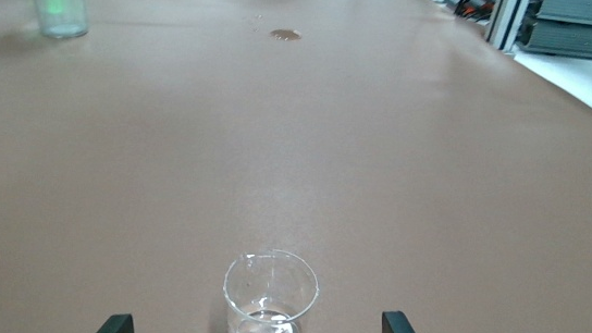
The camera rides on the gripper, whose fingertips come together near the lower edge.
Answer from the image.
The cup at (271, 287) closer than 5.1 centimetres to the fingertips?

nope

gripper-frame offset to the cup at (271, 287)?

right 0.1 centimetres, down 3.8 centimetres, forward 11.8 centimetres

